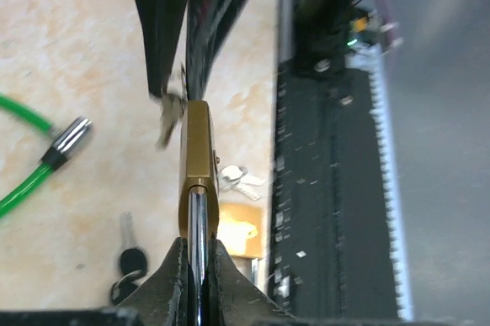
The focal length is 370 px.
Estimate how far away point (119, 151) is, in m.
0.366
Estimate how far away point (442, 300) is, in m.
0.337
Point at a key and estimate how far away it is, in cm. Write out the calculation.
Location: (133, 260)
Endpoints: (133, 221), (133, 280)
Size in pixels = 280 - 221 = 59 px
Real size ≈ 5.5 cm
Distance from the camera = focal length * real size / size in pixels = 370 * 5.5 / 59 = 34.5 cm
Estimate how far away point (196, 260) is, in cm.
11.5
